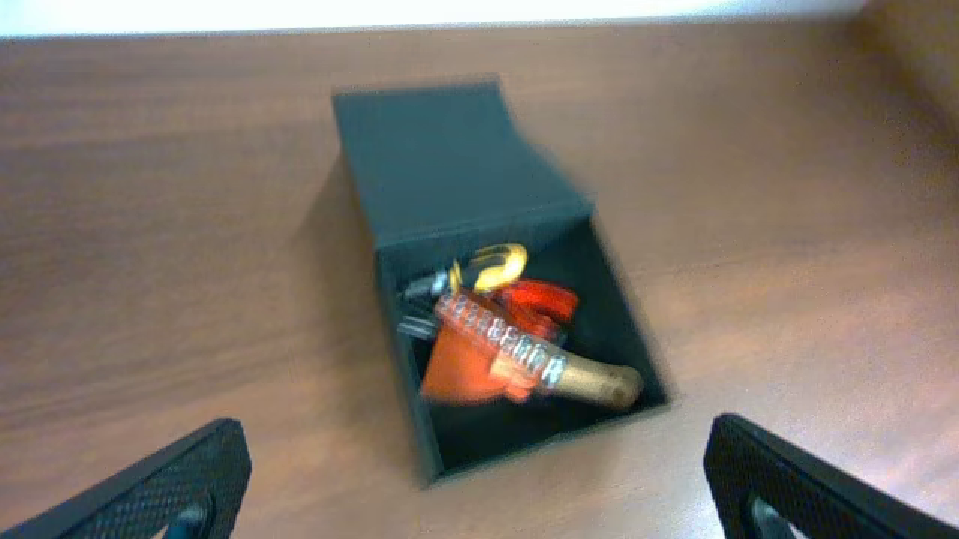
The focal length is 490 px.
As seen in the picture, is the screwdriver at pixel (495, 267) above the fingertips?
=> Yes.
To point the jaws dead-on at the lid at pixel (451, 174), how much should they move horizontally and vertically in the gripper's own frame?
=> In the end effector's frame, pointing the fingers straight at the lid at pixel (451, 174) calls for a shift of 29 mm left and 55 mm down.
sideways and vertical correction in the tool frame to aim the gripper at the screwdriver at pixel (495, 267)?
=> The gripper should go 13 mm right and 119 mm down.
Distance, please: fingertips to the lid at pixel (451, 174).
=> approx 409 mm
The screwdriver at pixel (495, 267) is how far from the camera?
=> Roughly 441 mm.
